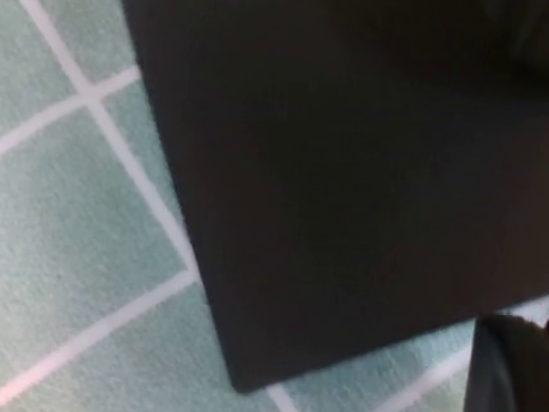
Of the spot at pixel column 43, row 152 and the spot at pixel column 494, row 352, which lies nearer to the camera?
spot at pixel column 494, row 352
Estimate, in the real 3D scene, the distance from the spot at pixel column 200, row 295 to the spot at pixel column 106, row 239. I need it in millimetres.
21
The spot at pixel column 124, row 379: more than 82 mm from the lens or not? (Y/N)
Y
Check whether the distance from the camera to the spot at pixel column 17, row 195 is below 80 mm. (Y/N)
N
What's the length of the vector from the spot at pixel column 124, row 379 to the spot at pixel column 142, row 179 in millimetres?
38
